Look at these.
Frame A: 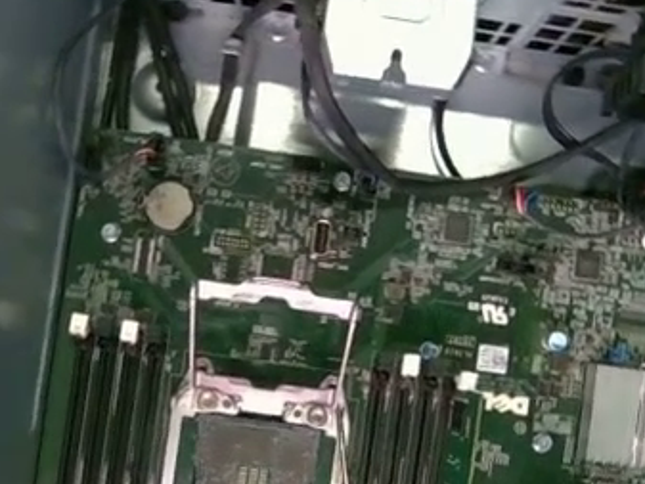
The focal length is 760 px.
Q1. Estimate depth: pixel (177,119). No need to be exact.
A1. 13 inches or so.

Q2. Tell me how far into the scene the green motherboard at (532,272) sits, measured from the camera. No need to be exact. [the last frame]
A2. Somewhere near 13 inches.

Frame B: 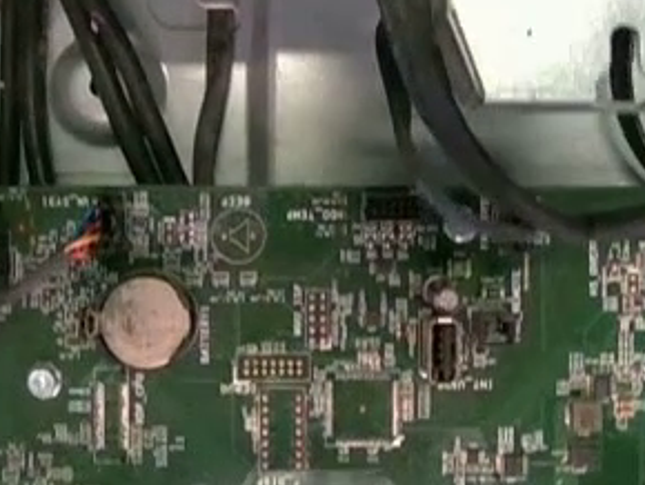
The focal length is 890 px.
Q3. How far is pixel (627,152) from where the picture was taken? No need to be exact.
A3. Somewhere near 9 inches.

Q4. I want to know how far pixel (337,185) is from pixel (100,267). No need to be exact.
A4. Approximately 2 inches.

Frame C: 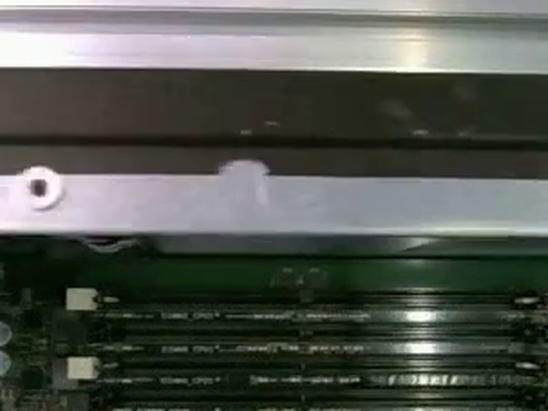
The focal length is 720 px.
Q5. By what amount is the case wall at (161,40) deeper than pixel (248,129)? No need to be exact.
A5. Looks like 7 inches.

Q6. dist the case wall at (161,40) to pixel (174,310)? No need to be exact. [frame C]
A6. Straight line: 4 inches.

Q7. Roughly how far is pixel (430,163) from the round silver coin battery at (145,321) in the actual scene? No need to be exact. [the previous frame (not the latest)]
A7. Roughly 3 inches.

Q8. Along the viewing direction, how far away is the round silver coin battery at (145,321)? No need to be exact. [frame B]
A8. Looks like 8 inches.

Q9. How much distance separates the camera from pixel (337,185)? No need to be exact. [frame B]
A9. That's 8 inches.

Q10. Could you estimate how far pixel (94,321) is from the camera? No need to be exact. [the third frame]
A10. Its depth is about 8 inches.

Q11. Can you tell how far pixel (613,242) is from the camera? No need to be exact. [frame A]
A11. I'd say 13 inches.

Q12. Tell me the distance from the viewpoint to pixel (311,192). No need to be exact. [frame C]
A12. Its depth is about 3 inches.

